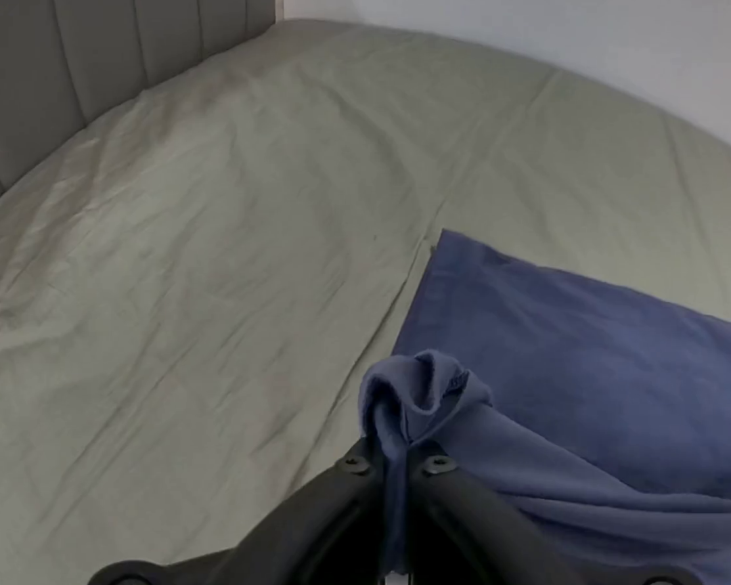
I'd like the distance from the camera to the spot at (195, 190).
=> about 33.3 centimetres
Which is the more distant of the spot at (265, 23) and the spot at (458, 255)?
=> the spot at (265, 23)
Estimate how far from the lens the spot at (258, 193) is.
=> about 33.1 centimetres
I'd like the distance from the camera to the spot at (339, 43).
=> about 64.8 centimetres
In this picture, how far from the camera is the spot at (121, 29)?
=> about 41.7 centimetres
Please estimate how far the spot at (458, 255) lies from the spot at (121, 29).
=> about 62.7 centimetres
